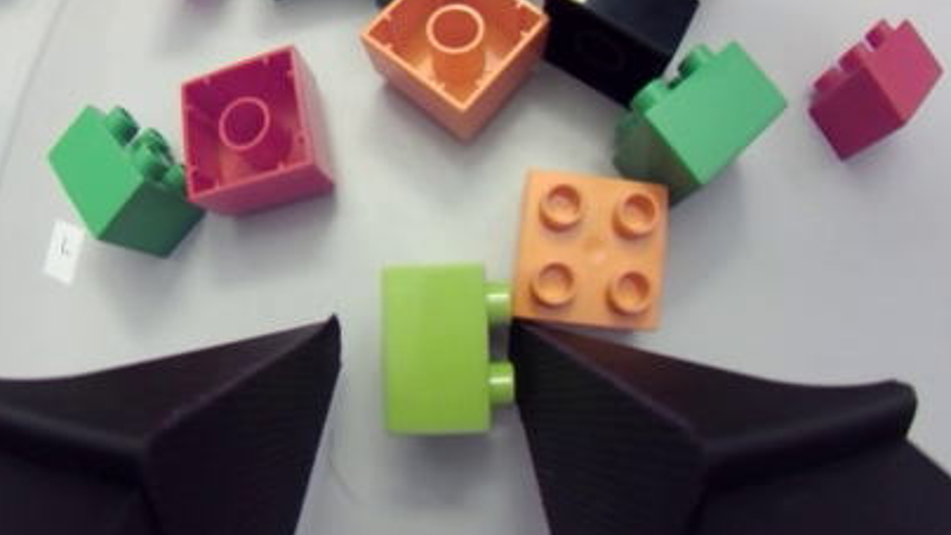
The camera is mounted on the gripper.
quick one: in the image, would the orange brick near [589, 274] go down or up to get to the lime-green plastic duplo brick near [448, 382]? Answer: down
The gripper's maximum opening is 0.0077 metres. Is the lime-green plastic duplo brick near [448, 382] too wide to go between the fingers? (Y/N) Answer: Y
